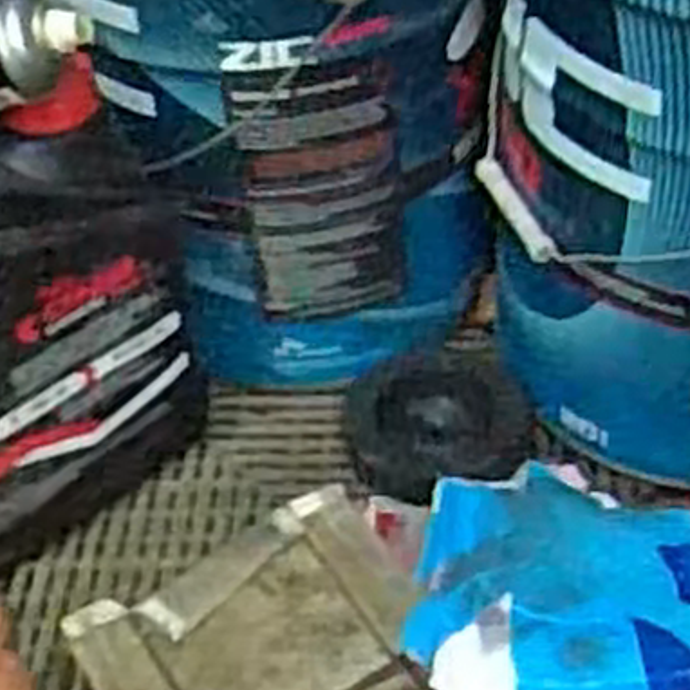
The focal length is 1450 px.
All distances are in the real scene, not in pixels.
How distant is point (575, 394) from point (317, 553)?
0.19 meters

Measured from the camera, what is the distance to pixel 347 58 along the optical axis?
813 millimetres

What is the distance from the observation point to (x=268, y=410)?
3.213 feet

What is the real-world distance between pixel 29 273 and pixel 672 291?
35.1 centimetres

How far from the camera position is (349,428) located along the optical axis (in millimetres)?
973

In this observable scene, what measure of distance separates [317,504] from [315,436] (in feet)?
0.20

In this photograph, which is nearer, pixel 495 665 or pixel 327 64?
pixel 495 665

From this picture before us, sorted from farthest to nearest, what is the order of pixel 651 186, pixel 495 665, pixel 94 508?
1. pixel 94 508
2. pixel 651 186
3. pixel 495 665

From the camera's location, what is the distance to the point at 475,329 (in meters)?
1.01

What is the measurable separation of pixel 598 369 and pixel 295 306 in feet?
0.65

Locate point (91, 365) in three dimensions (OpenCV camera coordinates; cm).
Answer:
(-14.6, 1.1, 85.0)

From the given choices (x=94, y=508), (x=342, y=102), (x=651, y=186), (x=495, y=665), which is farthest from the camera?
(x=94, y=508)

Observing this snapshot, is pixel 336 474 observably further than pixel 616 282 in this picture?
Yes

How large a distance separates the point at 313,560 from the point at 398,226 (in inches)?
8.36

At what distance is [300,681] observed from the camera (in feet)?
2.73

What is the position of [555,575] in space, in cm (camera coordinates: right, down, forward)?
(8.7, 9.5, 60.6)

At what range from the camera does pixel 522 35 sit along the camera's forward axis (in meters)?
0.77

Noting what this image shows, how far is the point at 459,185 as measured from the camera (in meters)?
0.91

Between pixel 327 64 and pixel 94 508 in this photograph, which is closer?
pixel 327 64

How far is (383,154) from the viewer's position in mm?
878

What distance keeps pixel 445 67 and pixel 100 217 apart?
230 mm

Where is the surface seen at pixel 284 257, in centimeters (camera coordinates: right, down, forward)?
(-3.8, -5.5, 91.3)

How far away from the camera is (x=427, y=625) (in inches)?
24.15
